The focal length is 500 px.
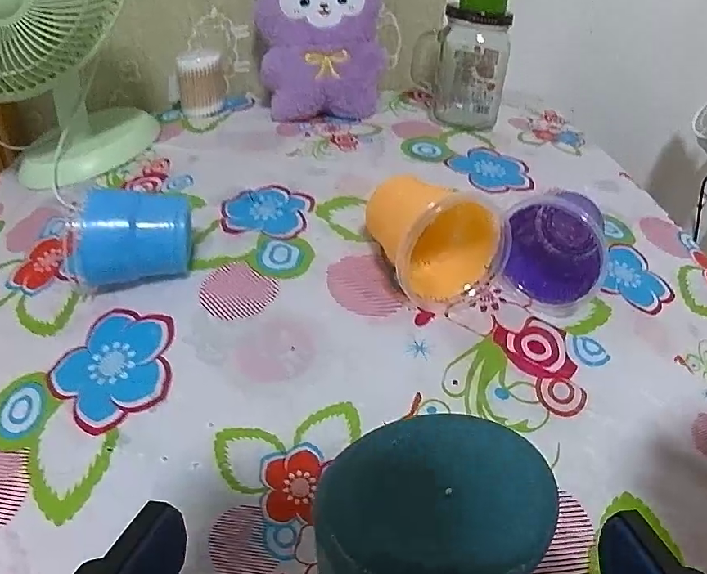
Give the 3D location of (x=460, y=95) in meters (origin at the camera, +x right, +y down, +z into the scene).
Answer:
(0.112, -0.212, 0.514)

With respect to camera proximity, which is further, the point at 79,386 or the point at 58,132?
the point at 58,132

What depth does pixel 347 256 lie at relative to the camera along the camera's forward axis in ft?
1.16

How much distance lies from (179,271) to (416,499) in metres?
0.27

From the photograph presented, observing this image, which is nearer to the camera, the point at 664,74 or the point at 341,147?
the point at 341,147

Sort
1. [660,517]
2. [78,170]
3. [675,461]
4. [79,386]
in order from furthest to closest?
1. [78,170]
2. [79,386]
3. [675,461]
4. [660,517]

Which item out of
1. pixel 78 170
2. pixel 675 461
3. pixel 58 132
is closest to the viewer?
pixel 675 461

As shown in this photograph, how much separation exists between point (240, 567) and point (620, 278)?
33.0 cm

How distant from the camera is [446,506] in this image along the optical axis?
0.11m

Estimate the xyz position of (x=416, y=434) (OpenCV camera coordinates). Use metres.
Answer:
(0.016, 0.038, 0.124)

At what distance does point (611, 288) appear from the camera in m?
0.34

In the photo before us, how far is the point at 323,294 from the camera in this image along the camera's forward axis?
32.4 centimetres

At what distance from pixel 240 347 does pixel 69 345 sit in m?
0.12

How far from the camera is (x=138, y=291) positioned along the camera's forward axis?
327 mm

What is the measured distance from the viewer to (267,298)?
321 mm

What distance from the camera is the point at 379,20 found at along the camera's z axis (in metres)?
0.58

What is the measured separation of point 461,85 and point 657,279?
28.9 cm

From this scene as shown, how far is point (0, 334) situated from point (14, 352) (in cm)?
3.0

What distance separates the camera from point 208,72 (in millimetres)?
537

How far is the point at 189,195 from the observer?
1.391ft

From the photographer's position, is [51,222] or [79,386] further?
[51,222]

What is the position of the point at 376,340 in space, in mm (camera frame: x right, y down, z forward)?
(13, 31, 294)

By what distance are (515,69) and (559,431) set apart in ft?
1.89
